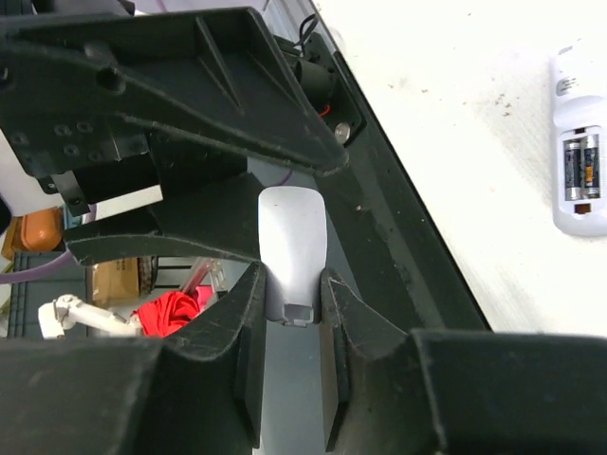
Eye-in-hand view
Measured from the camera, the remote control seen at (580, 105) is 26.2 cm away.
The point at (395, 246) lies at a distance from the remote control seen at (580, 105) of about 21.8 cm.
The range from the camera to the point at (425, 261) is 39.2 cm.
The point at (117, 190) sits 18.8 cm from the camera.
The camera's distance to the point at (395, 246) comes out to 42.7 cm.
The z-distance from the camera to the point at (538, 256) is 30.3 cm.
